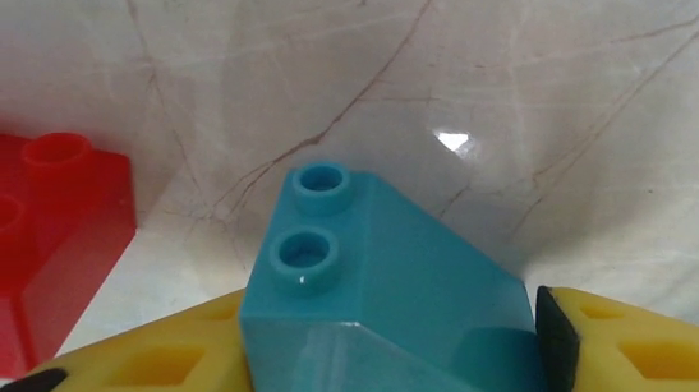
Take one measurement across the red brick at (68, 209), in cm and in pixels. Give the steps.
Real size ≈ 3.2 cm
Edge pixels: (68, 133), (68, 333)
Size in pixels = 333 - 133 = 200 px
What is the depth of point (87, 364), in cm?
6.4
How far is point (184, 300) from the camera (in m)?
0.109
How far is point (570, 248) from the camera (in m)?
0.099
